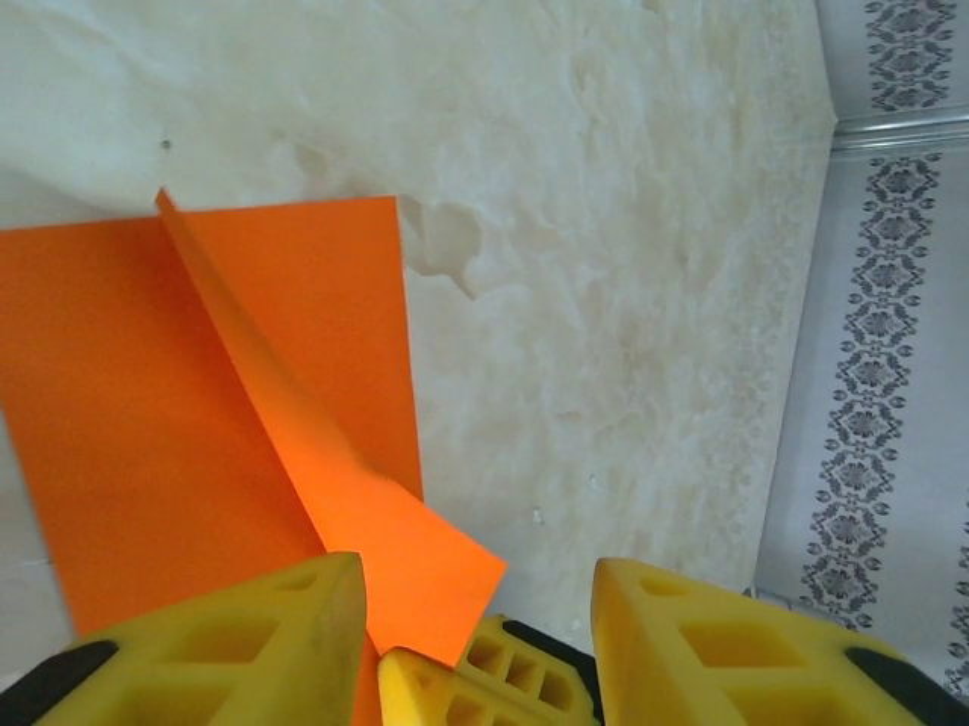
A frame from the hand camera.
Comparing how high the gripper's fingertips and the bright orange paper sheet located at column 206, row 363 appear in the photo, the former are lower.
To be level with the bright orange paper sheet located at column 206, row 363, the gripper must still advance 0.051 m.
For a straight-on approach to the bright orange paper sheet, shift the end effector 0.061 m to the left and 0.014 m up.
